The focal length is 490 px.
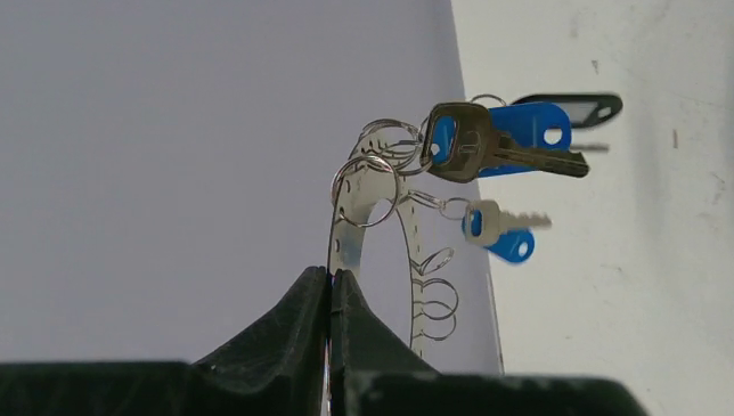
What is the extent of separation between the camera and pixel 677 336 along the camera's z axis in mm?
347

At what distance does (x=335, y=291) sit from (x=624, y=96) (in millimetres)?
315

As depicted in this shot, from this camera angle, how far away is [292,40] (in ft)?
2.122

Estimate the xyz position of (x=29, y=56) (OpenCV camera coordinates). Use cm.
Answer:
(-41.1, -18.4, 58.3)

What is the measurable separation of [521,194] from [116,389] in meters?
0.549

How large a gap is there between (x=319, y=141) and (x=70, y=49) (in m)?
0.327

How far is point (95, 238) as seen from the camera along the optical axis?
2.045ft

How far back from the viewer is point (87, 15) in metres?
0.592

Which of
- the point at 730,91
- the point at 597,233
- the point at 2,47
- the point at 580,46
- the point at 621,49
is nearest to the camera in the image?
the point at 730,91

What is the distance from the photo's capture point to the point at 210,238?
656 mm

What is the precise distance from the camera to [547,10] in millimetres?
427

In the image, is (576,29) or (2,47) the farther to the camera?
(2,47)

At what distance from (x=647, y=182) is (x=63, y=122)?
632 millimetres

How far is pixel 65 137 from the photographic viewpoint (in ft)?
1.973

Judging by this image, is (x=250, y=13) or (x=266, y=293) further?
(x=266, y=293)

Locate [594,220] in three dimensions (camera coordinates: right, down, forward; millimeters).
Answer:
(191, 11, 421)

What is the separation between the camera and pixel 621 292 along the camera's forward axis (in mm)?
402

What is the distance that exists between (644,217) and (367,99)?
1.325 feet

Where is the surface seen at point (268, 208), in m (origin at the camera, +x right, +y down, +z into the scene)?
(-0.134, 0.000, 0.666)

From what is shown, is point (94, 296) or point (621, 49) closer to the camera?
point (621, 49)

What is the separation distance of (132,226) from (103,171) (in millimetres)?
78

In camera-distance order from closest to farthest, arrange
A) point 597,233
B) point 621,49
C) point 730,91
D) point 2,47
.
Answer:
point 730,91 < point 621,49 < point 597,233 < point 2,47

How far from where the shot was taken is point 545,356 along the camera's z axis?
1.860 feet
